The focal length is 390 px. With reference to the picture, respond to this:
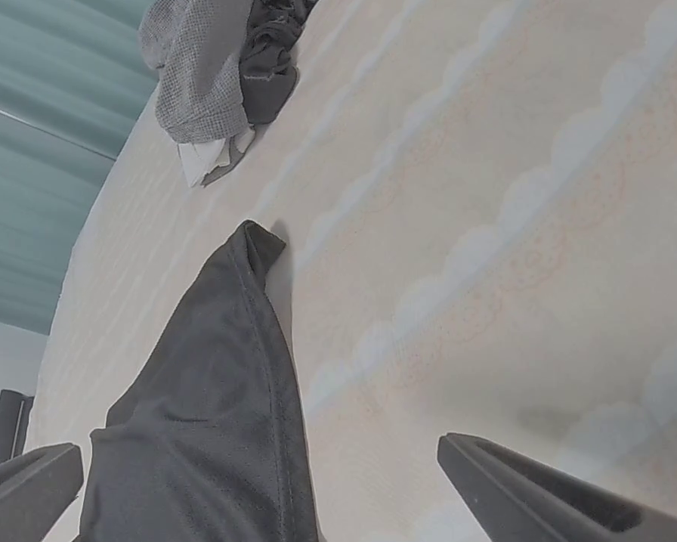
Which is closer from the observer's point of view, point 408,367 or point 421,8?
point 408,367

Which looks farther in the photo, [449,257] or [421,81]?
[421,81]

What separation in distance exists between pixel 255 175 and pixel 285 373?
17.4 cm

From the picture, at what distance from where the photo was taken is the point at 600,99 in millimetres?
125

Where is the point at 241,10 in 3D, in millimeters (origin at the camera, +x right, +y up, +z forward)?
(-78, 235, 303)

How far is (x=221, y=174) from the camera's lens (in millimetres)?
360

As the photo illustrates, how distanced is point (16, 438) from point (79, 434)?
2.201 meters

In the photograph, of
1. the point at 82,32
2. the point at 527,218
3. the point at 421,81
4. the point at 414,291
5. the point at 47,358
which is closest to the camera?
the point at 527,218

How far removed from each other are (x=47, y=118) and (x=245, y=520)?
1.810 m

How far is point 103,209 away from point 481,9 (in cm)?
118.1

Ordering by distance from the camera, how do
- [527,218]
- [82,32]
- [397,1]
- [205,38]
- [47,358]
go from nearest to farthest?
[527,218] < [397,1] < [205,38] < [47,358] < [82,32]

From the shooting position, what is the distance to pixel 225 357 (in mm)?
224

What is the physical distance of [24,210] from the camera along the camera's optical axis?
1.556 meters

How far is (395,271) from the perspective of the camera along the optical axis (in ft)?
0.576

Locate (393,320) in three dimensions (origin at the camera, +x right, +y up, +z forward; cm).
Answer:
(2.3, -2.1, 16.8)

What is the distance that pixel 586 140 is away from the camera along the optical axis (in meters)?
0.126

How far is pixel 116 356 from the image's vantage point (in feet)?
1.460

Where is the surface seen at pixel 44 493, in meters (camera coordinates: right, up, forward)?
(-0.060, -0.050, 0.062)

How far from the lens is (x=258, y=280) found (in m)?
0.228

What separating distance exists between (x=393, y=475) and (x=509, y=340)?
0.065 metres

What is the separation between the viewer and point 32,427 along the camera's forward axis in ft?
2.851

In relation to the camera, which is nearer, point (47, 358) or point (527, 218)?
point (527, 218)

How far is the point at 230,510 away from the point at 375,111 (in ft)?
0.740
